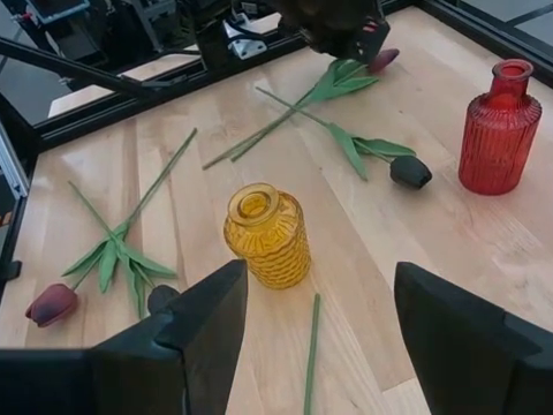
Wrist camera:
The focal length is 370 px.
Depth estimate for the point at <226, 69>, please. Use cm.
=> 65.8 centimetres
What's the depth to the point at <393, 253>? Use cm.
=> 36.1 centimetres
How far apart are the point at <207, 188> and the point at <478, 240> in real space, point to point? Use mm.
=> 320 millimetres
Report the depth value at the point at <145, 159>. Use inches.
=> 22.4 inches
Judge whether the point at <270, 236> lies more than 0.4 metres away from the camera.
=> no
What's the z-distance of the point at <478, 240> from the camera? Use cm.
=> 34.5 centimetres
